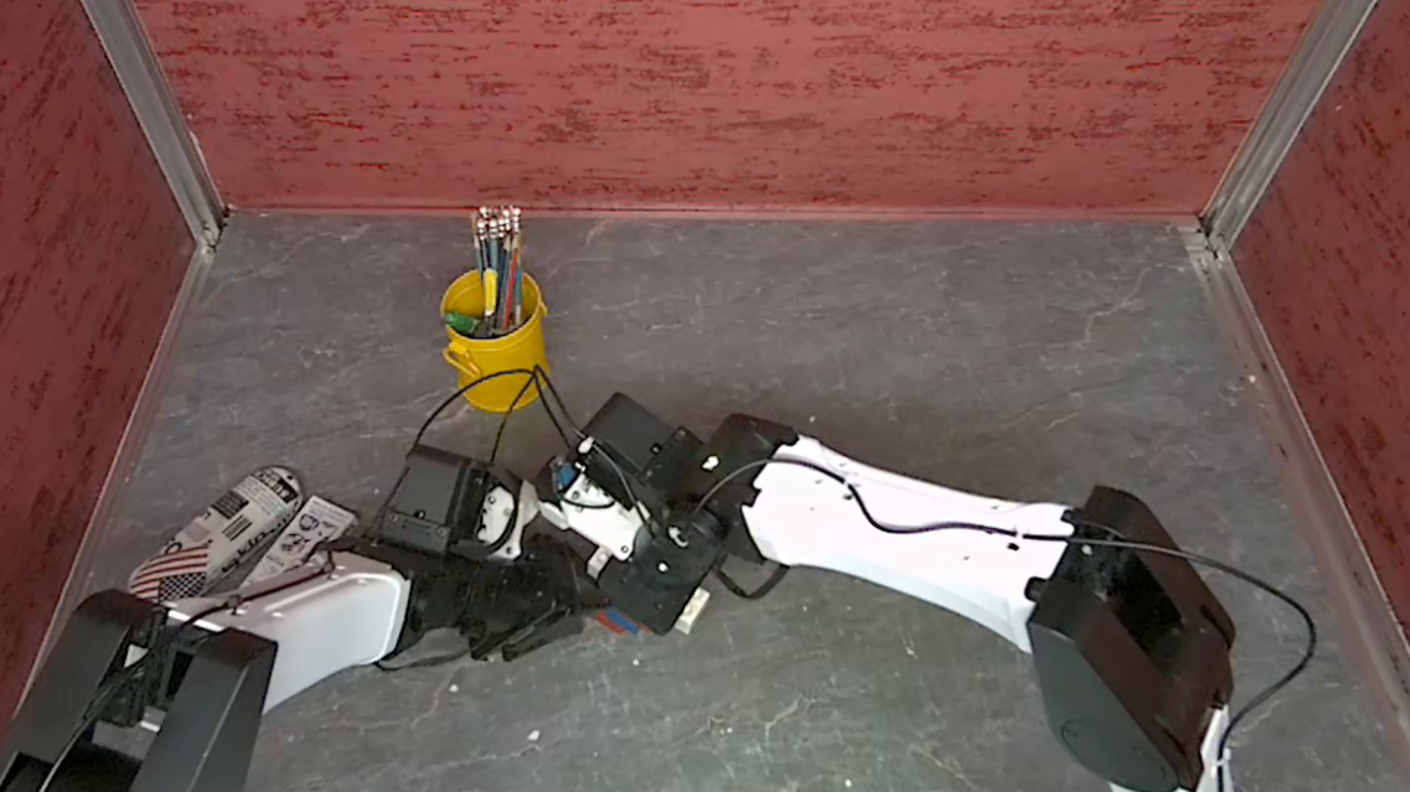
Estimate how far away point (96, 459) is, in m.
1.047
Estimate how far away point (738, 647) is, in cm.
91.1
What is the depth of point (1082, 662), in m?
0.482
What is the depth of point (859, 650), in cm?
91.3
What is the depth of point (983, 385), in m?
1.094
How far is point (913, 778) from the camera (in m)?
0.847
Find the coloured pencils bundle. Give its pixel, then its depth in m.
(501, 251), 0.977 m
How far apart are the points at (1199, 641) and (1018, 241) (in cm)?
74.7
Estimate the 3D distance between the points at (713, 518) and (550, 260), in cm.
61.6
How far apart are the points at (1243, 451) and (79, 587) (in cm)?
112.7
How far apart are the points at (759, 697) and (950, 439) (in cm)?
32.6
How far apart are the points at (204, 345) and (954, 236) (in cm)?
83.7
